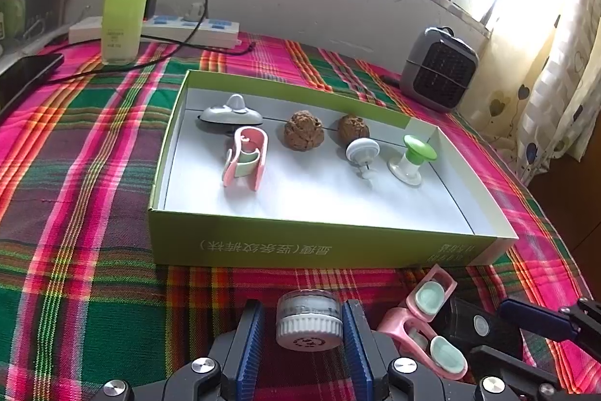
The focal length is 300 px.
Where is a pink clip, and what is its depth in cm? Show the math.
Position in the image: (245, 159)
Opposite edges: (226, 153), (264, 161)
Size in the image = sqrt((264 - 226)^2 + (161 - 153)^2) = 39 px
True size: about 2.3 cm
Depth = focal length * true size / size in the image = 300 * 2.3 / 39 = 17.7 cm
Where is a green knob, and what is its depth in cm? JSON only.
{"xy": [418, 152], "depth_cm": 21.8}
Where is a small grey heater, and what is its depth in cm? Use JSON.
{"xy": [440, 69], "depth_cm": 38.5}
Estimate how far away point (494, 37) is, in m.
0.53
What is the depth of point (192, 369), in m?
0.08
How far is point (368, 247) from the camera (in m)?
0.14
